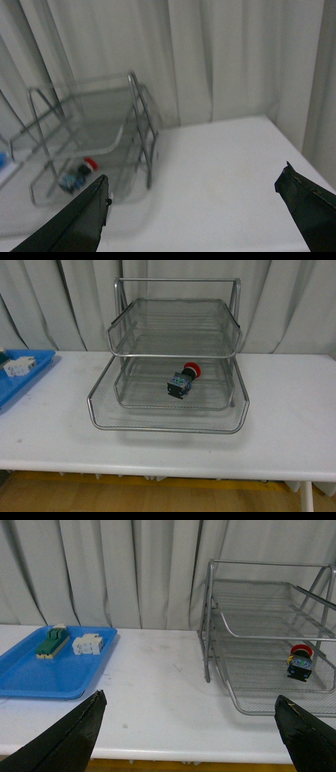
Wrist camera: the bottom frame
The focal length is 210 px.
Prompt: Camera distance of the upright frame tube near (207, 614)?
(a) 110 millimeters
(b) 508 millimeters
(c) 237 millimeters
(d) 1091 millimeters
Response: (b)

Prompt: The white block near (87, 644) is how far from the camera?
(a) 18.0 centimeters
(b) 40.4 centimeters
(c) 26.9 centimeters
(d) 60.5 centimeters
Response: (d)

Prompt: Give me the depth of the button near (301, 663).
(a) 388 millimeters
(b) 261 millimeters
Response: (a)

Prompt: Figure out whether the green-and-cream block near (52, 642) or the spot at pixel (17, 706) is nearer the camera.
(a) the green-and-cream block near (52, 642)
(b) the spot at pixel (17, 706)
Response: (b)

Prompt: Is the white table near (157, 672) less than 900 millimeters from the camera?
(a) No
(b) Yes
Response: (b)

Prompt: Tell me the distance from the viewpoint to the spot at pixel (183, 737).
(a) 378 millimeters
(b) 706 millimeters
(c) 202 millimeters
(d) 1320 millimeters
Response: (a)

